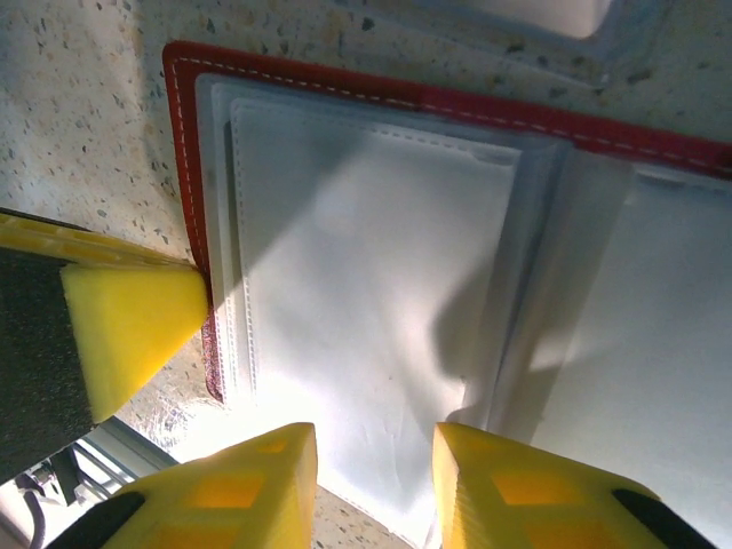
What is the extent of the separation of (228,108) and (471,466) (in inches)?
3.14

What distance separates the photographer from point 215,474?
0.070 meters

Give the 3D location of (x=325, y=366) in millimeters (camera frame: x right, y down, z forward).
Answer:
(-10, 20, 105)

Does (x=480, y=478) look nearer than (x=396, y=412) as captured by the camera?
Yes

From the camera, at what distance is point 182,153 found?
0.103m

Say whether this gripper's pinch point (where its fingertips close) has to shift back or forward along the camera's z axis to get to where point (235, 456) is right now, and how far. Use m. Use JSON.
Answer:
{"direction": "back", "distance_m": 0.019}

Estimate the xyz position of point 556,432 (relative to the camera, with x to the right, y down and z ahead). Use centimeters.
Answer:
(3.6, 2.9, 8.5)

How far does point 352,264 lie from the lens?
90 millimetres

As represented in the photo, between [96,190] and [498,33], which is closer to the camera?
[498,33]

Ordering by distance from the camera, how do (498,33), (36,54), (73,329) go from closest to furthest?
(498,33) < (73,329) < (36,54)

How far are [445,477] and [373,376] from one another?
27 mm

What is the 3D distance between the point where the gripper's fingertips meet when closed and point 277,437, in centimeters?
2.2

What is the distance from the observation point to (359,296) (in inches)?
3.62

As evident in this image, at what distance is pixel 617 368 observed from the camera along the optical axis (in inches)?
3.01

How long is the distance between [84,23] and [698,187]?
135 mm

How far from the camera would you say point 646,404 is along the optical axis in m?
0.077

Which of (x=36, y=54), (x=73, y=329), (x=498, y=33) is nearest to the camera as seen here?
(x=498, y=33)

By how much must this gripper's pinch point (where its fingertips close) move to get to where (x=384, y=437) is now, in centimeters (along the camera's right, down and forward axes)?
(0.3, 0.3, 1.2)

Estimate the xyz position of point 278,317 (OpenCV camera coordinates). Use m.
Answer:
(-0.021, 0.009, 0.106)

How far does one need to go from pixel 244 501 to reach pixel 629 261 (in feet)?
0.230

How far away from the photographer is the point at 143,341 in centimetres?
10.0

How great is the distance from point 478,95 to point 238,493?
0.073 m

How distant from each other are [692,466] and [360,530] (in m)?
0.099

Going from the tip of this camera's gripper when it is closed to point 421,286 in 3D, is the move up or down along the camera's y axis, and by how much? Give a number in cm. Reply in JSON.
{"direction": "up", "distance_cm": 3.3}

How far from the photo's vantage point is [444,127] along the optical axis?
7.3 cm

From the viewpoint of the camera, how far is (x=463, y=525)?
0.217 ft

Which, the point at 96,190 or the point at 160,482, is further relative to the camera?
the point at 96,190
